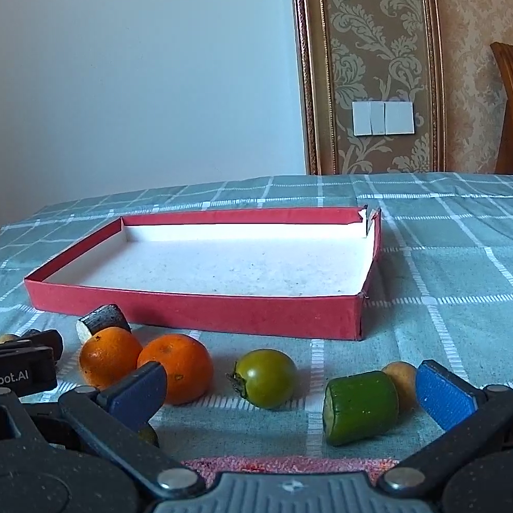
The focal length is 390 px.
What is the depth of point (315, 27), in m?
0.799
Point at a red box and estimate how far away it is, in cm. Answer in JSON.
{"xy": [271, 271], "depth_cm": 36.3}
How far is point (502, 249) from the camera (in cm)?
37.1
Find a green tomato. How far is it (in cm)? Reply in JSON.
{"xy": [265, 376], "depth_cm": 19.7}
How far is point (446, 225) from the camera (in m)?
0.448
